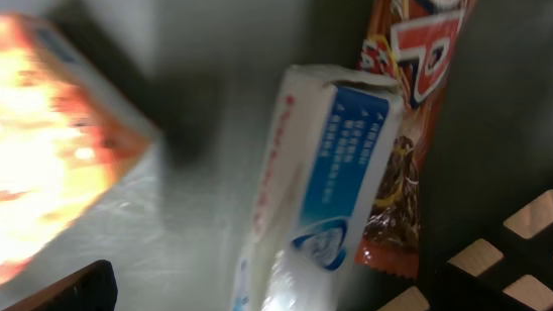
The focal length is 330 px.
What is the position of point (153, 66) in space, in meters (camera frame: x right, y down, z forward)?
(-0.045, -0.033, 0.121)

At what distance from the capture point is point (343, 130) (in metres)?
0.084

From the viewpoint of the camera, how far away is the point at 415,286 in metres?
0.150

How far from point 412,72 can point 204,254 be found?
4.44 inches

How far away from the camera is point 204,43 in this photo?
122 millimetres

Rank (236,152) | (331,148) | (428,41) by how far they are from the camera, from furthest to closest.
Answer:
(236,152) > (428,41) > (331,148)

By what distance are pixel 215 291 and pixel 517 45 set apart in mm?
170

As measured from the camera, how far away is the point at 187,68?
0.404ft

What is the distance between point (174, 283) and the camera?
0.147 metres

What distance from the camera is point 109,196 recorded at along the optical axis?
0.132 meters

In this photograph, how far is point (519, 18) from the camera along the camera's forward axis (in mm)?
135

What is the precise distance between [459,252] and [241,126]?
0.373 ft

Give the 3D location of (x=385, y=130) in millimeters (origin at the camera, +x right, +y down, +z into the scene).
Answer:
(29, -6, 86)

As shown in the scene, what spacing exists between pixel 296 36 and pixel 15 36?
8.7cm

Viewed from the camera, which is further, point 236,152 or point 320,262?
point 236,152

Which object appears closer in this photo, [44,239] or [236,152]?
[44,239]

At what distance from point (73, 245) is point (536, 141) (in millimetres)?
210

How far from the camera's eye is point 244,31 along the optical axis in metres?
0.123

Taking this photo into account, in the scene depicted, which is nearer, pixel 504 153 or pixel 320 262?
pixel 320 262

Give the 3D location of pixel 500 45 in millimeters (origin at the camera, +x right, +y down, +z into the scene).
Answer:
(93, -46, 136)

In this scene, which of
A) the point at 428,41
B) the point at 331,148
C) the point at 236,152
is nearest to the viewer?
the point at 331,148

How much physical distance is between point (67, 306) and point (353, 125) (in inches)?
3.17

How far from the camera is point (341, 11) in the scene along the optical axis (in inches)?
4.93
